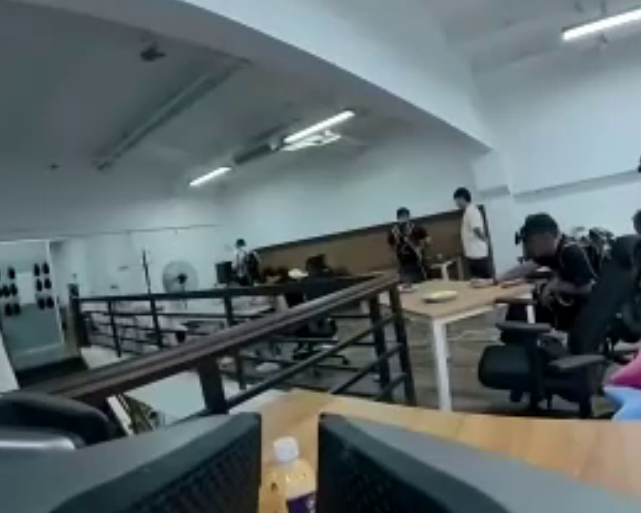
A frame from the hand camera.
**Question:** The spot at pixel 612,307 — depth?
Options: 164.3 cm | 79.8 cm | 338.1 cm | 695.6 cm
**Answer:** 164.3 cm

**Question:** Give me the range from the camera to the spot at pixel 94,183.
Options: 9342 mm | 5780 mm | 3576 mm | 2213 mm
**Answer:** 5780 mm

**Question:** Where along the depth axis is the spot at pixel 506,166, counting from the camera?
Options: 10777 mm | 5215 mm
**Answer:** 5215 mm

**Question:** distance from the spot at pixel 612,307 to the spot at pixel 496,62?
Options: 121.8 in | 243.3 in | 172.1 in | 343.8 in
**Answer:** 172.1 in

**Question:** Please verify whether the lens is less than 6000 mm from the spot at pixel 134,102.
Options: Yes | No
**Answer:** Yes

